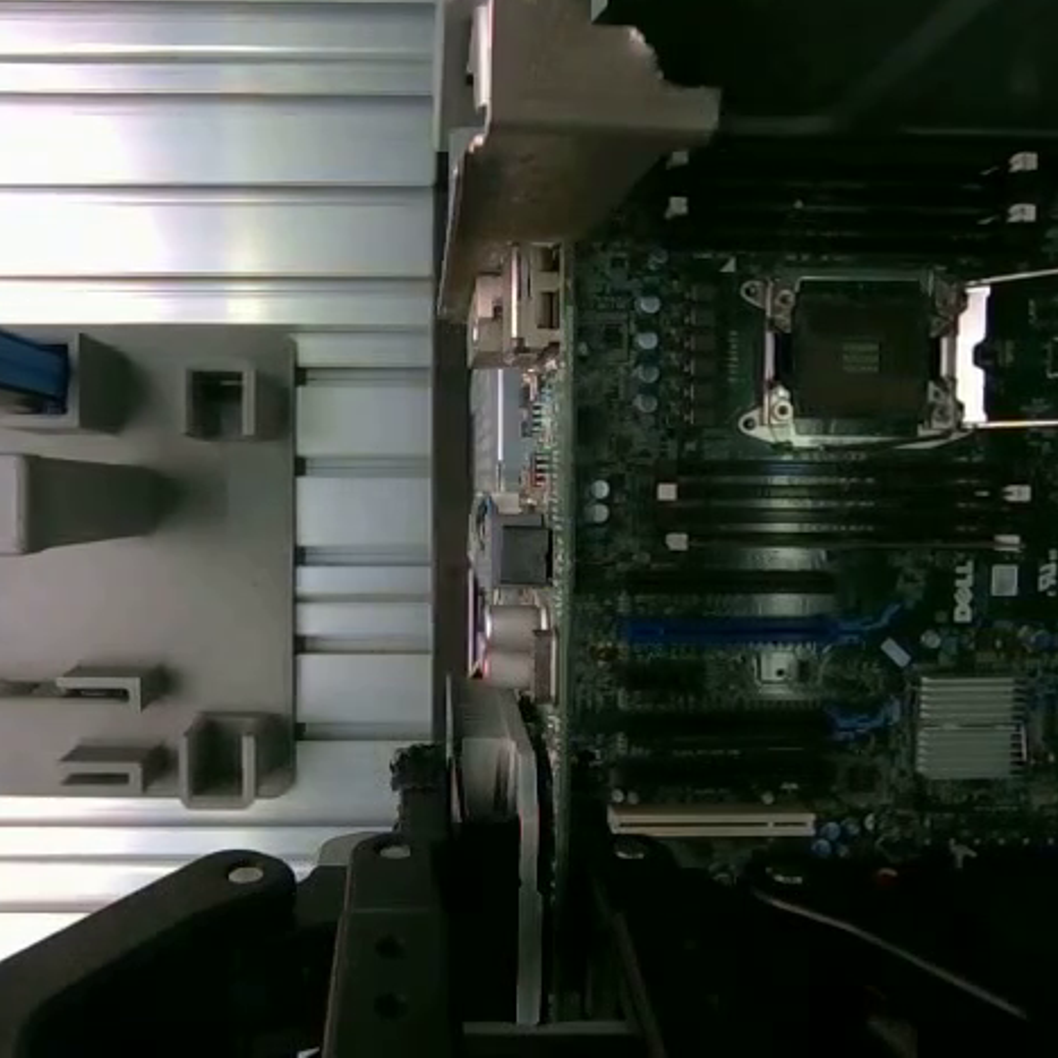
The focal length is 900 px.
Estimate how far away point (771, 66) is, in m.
0.314
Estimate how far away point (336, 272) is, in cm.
39.2
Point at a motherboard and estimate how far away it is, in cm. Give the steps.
Pixel: (846, 458)
Opposite edges: (845, 148), (845, 857)
Size in the image = 857 - 148 = 709 px
True size ≈ 30.2 cm
Distance = focal length × true size / size in the image = 900 × 30.2 / 709 = 38.3 cm
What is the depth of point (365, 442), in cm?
39.6
